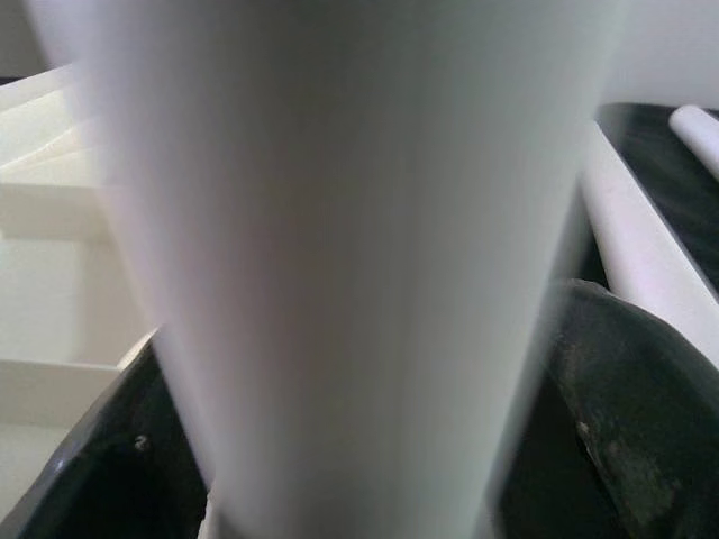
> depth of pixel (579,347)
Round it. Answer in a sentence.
The distance from the camera to pixel (579,347) is 7 cm.
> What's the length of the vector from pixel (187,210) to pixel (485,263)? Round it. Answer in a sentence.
Measured in 3D, the distance from pixel (187,210) to pixel (485,263) is 5 cm.
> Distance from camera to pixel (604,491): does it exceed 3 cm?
Yes.
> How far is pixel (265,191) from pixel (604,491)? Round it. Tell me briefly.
Straight-line distance, pixel (265,191) to pixel (604,491): 6 cm.
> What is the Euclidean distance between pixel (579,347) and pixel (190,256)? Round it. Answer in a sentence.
A straight line from pixel (579,347) to pixel (190,256) would be 6 cm long.
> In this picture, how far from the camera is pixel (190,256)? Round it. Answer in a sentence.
From the look of it, pixel (190,256) is 7 cm from the camera.
